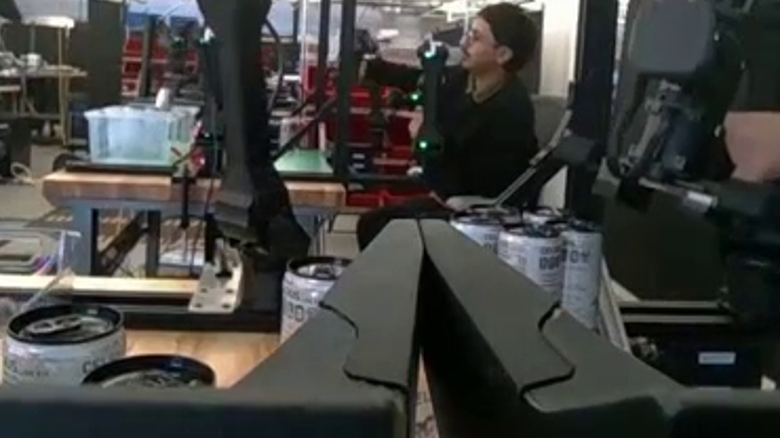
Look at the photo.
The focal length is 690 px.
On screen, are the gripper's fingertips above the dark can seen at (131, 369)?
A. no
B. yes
B
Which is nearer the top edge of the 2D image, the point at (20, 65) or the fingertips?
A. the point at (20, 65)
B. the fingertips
A
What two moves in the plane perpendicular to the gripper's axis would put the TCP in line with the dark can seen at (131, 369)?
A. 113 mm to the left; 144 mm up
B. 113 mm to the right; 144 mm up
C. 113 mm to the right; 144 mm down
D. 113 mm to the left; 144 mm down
D
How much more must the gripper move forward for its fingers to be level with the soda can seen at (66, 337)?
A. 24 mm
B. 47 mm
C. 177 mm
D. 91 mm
C
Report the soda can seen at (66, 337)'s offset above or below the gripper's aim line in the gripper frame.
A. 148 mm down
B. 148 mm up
A
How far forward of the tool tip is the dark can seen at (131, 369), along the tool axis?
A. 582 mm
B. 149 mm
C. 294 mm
B
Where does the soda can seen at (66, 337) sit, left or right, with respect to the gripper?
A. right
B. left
B
